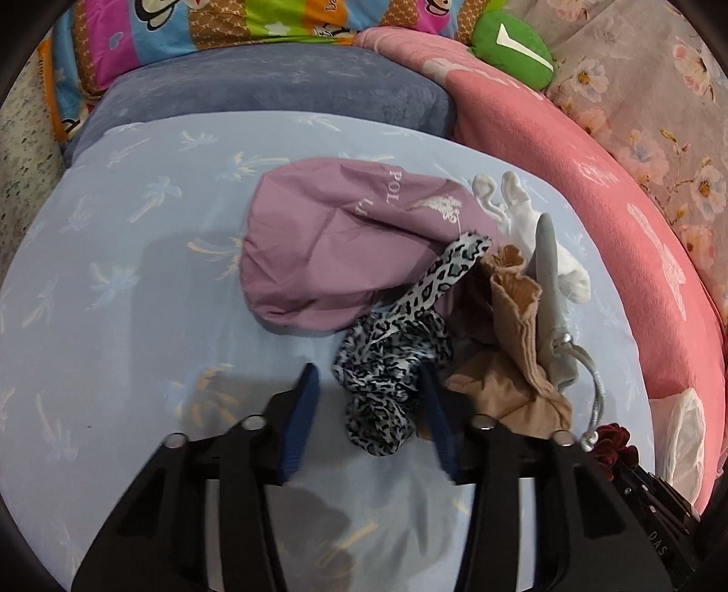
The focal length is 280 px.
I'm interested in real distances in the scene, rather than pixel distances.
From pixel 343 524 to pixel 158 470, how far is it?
8.3 cm

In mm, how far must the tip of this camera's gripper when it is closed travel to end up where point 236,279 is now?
85

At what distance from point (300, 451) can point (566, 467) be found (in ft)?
0.267

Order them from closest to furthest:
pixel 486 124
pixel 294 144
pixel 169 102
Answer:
1. pixel 294 144
2. pixel 169 102
3. pixel 486 124

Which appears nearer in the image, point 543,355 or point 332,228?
point 543,355

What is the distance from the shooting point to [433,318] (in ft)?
0.408

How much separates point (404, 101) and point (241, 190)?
0.418 meters

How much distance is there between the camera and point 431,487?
0.358ft

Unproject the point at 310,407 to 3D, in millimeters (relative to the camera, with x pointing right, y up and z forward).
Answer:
(-23, -41, 98)

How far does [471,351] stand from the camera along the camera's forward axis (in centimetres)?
13.6

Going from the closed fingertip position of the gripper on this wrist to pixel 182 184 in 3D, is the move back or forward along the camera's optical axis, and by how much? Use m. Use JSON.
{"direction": "forward", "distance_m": 0.033}

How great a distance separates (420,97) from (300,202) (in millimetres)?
484

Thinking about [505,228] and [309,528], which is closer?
[309,528]

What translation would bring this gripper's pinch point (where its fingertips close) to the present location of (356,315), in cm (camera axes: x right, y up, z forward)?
(-0.6, 2.7, 0.1)

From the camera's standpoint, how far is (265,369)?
0.120m

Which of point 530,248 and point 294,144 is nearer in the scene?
point 530,248

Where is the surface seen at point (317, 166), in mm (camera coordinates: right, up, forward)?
(-28, 68, 132)

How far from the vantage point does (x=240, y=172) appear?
18.0 centimetres

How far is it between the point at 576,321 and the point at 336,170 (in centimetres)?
21.7

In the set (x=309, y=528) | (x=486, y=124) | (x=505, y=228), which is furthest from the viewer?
(x=486, y=124)

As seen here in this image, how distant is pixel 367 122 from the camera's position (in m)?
0.258

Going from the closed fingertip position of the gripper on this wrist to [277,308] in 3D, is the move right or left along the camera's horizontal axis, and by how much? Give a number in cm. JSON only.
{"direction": "left", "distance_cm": 4.1}

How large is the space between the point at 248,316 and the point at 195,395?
0.157ft

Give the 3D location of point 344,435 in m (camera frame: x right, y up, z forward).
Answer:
(-0.012, -0.061, 0.115)

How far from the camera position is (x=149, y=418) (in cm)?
9.2

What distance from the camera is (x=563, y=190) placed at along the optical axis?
33.5 cm

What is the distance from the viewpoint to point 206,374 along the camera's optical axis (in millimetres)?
111
